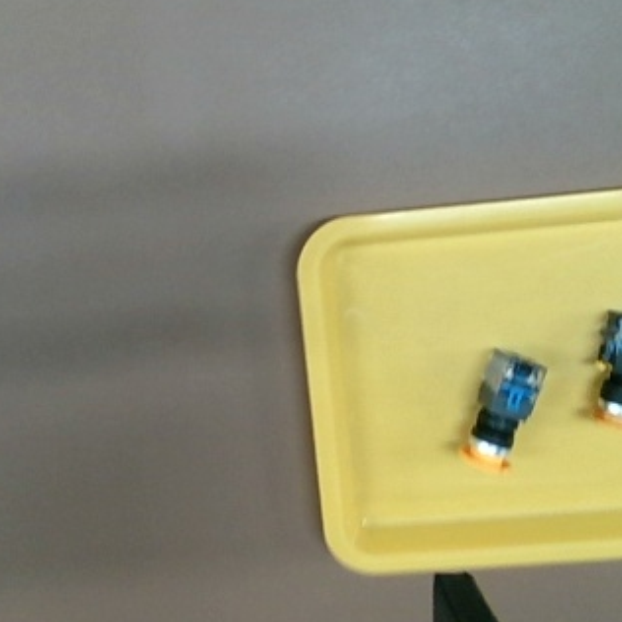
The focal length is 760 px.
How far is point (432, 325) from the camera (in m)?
0.540
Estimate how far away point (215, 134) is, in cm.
51.6
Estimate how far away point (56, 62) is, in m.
0.511
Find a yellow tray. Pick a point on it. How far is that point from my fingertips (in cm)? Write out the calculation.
Where the fingertips would meet: at (210, 589), depth ≈ 16.4 cm
Yellow tray: at (414, 349), depth ≈ 54.5 cm
Forward = object depth − fingertip depth = 54.5 − 16.4 = 38.1 cm
Right of the fingertips ≈ 12.1 cm
Down from the fingertips ≈ -3.3 cm
Distance = √(forward² + right² + down²) = √(38.1² + 12.1² + (-3.3)²) = 40.1 cm
